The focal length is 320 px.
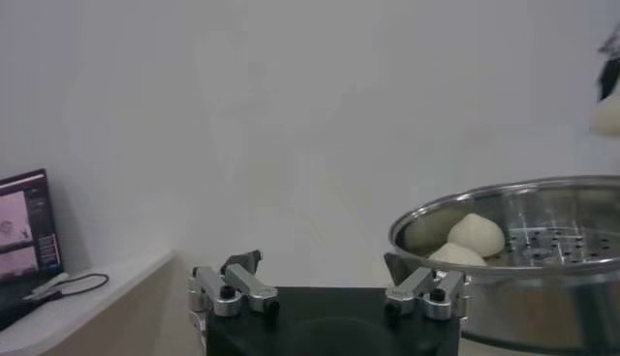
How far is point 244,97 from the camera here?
0.683 meters

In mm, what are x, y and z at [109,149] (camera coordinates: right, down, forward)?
(-470, -70, 738)

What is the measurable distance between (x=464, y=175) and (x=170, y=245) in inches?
26.62

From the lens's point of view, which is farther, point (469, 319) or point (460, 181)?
point (460, 181)

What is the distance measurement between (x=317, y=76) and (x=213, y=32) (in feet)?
0.793

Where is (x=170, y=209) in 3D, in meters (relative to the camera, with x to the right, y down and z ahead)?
(-0.327, 0.070, 0.740)

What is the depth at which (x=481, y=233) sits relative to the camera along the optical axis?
43.7 cm

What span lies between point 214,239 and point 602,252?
68.0 centimetres

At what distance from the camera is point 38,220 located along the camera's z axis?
74.3cm

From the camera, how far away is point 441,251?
14.66 inches

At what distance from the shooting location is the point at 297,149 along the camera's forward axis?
26.96 inches

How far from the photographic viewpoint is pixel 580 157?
2.011 ft

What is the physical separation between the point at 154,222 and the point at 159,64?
36.2 centimetres

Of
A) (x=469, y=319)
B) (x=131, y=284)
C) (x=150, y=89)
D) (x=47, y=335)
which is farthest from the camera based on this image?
(x=150, y=89)

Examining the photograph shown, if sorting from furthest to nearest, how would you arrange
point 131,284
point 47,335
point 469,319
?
point 131,284, point 47,335, point 469,319

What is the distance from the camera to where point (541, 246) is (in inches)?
16.86

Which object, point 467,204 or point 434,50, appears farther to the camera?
point 434,50

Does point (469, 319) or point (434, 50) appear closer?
point (469, 319)

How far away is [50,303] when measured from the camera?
22.46 inches

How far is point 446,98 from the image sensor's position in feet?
2.067

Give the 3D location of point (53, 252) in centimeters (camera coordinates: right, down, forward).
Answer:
(-60.3, 17.0, 73.8)

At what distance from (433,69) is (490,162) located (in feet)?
0.715

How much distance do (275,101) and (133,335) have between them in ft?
2.239
